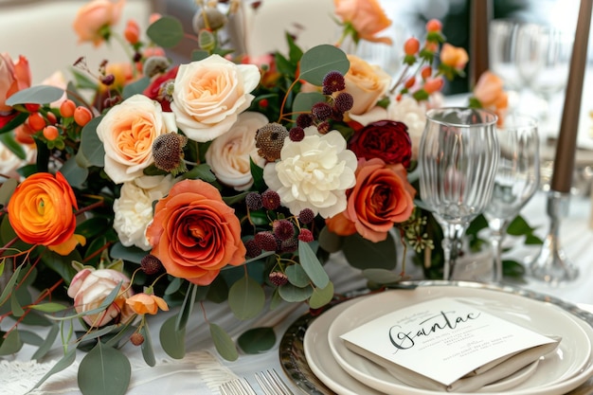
the candlestick holder near <552, 246> long side ... 10.4 centimeters
the crystal stemware glass near <458, 171> width estimate ... 7.5 centimeters
the menu card maximum length ... 19.2 centimeters
the crystal stemware glass near <458, 171> size along longest axis ... 16.9 centimeters
the candlestick holder near <552, 246> or the menu card in front ... the menu card
the crystal stemware glass near <458, 171> distance to camera ... 105.5 centimeters
